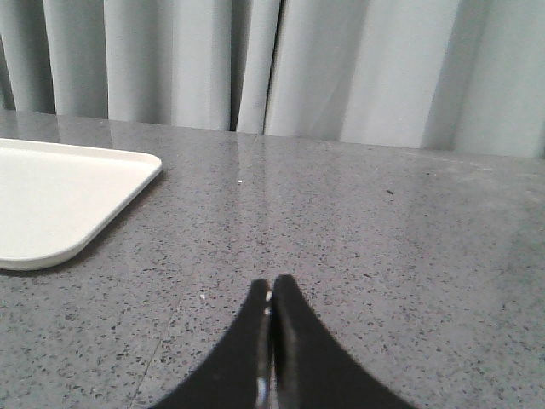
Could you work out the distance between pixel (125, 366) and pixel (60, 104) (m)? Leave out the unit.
0.564

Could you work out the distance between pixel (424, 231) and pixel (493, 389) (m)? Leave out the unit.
0.175

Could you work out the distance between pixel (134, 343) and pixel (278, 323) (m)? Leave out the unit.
0.166

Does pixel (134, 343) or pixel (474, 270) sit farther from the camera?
pixel (474, 270)

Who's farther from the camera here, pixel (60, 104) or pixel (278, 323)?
pixel (60, 104)

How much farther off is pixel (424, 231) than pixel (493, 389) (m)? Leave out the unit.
0.160

